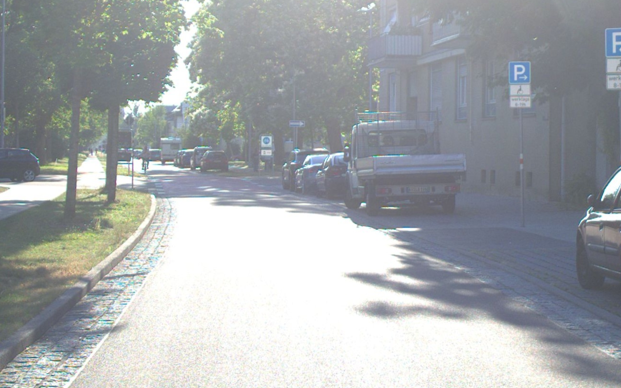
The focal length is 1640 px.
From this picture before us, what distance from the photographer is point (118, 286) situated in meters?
18.6

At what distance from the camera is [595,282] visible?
17.8 metres

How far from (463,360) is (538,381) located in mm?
1179

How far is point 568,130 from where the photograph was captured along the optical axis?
4319cm

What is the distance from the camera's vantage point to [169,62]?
40.3 metres

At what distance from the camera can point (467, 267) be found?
21.2 meters

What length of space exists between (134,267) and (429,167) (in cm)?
1632

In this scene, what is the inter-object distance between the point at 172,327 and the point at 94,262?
22.4ft

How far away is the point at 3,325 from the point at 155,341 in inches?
59.0

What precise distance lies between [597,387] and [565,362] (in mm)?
1167

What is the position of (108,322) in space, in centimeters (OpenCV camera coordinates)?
(-188, 119, 1529)

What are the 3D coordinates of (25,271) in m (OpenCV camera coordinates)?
(-3.27, 0.88, 18.83)

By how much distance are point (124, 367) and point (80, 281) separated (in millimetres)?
5736

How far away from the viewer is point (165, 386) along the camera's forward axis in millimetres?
11317

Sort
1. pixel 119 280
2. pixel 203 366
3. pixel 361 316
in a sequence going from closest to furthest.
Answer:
pixel 203 366, pixel 361 316, pixel 119 280

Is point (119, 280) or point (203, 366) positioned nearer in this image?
point (203, 366)

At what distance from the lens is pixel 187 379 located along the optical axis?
11645 mm

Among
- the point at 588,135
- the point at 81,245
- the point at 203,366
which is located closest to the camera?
the point at 203,366

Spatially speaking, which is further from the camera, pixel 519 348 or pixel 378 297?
pixel 378 297

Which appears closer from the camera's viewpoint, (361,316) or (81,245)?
(361,316)

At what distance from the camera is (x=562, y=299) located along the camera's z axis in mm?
17584

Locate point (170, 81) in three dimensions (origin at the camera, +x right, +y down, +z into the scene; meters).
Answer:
(-3.41, -2.71, 39.80)

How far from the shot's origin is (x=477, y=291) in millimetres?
18034
